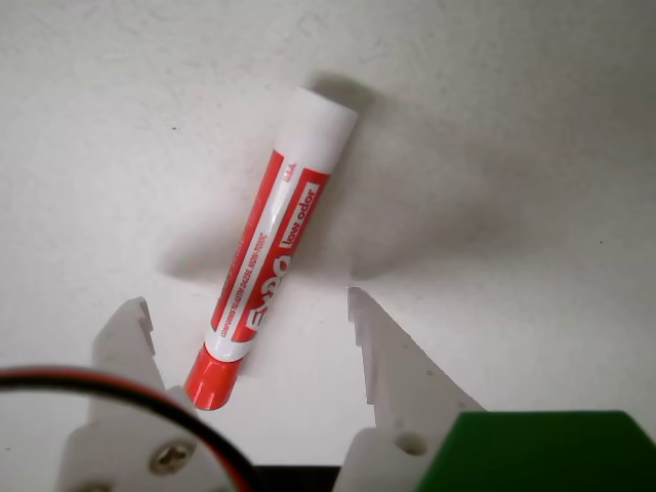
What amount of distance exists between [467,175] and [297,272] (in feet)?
0.245

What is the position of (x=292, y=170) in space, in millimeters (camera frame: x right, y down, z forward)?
(-11, -25, 110)

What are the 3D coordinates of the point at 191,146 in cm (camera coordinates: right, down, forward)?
(-4.6, -3.5, 12.1)

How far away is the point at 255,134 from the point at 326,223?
0.133ft

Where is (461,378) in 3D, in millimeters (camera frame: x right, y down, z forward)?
(66, 62, 173)

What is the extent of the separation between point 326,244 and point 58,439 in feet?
0.546

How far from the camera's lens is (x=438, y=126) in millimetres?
125

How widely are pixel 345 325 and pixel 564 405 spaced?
129 mm

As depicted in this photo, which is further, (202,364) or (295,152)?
(202,364)

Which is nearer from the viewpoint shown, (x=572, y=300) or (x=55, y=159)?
(x=55, y=159)

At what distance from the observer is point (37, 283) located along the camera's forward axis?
0.451ft

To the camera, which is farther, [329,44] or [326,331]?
[326,331]

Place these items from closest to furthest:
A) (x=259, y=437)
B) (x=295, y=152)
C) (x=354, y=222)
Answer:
1. (x=295, y=152)
2. (x=354, y=222)
3. (x=259, y=437)

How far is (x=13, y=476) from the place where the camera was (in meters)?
0.184

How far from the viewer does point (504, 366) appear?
0.172m

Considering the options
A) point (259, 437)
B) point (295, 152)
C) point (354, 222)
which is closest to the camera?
point (295, 152)

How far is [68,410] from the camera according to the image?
0.166m

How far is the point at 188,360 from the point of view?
6.20 inches

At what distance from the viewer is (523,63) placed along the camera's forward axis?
11.7 centimetres

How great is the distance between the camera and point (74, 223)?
12.9cm

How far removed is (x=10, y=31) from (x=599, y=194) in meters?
0.208

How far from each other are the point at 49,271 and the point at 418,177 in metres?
0.144

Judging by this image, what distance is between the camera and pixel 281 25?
108 millimetres
